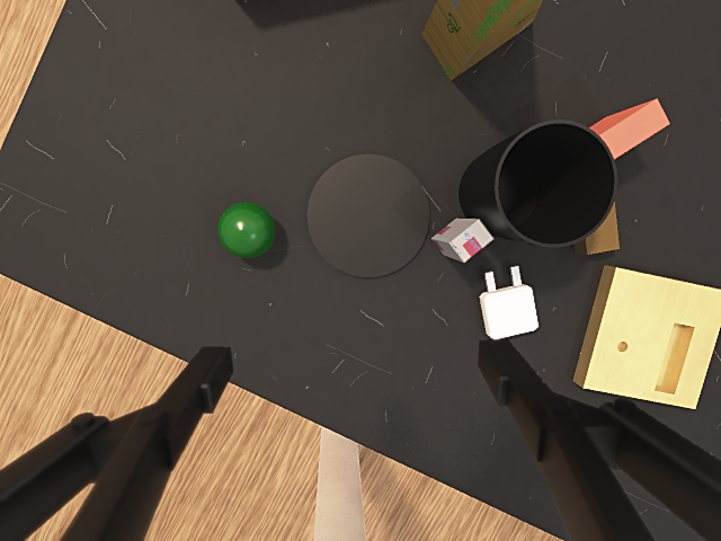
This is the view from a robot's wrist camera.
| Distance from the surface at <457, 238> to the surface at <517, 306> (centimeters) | 9.8 centimeters |
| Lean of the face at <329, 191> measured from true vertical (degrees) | 90° |
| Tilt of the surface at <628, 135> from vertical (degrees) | 90° |
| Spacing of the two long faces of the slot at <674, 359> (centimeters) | 1.9 centimeters |
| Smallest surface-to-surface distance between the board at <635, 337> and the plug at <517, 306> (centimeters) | 5.0 centimeters |
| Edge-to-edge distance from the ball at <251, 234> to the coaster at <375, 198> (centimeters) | 2.7 centimeters |
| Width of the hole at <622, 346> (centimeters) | 0.9 centimeters |
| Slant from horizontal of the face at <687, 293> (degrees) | 0° |
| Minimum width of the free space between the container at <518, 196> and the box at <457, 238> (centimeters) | 0.3 centimeters |
